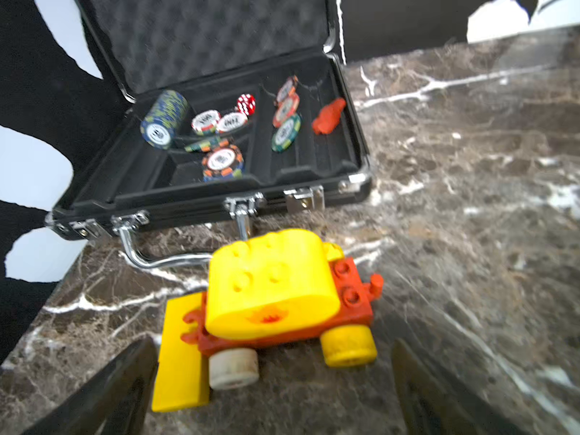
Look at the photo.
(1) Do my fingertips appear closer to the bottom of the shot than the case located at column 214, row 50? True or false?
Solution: true
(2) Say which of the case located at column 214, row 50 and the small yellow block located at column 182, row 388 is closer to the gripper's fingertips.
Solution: the small yellow block
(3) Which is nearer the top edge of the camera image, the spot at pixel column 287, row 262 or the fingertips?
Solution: the spot at pixel column 287, row 262
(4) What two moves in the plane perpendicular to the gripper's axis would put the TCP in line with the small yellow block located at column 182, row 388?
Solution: 49 mm to the left, 55 mm down
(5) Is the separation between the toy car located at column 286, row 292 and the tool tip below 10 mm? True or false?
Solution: false
